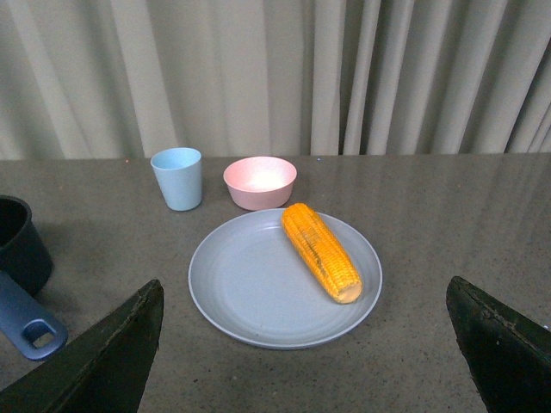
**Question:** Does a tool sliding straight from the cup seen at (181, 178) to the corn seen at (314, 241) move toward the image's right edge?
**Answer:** yes

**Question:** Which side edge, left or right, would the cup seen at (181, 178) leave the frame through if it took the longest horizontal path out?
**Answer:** right

